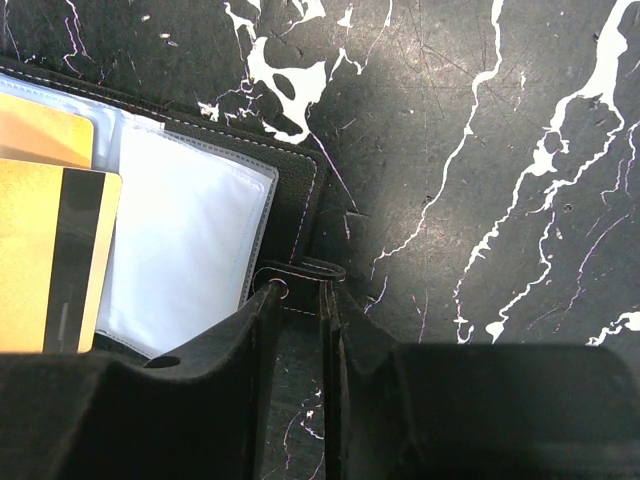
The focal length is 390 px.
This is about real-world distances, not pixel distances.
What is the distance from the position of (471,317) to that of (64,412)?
15.6cm

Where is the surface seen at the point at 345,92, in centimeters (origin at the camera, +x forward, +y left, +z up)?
(13.3, -0.8, 5.1)

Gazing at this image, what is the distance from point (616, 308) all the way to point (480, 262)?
59mm

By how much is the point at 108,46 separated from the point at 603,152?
17.3cm

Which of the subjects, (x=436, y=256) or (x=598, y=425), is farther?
(x=436, y=256)

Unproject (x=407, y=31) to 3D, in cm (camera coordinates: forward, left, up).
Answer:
(12.5, -2.8, 6.8)

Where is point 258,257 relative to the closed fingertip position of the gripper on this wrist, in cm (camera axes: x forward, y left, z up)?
(0.5, 1.6, 1.1)

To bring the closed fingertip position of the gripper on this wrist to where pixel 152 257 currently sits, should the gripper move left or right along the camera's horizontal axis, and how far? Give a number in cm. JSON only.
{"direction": "left", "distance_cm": 5.6}

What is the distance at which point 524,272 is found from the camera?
152 mm

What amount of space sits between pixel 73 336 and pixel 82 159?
0.242 feet

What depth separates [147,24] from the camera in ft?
0.423

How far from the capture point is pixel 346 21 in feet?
0.410

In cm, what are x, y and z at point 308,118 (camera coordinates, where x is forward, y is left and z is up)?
(13.7, 0.4, 4.4)

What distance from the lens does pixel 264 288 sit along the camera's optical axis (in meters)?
0.134

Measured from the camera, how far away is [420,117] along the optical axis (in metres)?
0.134

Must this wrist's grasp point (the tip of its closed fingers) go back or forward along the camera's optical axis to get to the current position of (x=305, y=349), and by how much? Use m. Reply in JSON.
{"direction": "forward", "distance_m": 0.023}

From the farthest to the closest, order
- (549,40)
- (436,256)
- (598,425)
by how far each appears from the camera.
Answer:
1. (436,256)
2. (549,40)
3. (598,425)

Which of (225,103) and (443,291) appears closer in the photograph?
(225,103)

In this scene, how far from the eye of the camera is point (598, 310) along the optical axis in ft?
0.513

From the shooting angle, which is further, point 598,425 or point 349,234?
point 349,234

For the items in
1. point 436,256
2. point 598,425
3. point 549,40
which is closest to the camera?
point 598,425

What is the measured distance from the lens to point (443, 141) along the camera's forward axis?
13.7 centimetres

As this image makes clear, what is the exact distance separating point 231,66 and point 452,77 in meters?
0.074

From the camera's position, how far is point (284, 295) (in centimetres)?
16.1

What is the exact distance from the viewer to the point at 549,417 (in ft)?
0.099

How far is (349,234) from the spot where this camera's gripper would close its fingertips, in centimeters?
2.8

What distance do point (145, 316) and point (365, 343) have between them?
0.362 feet
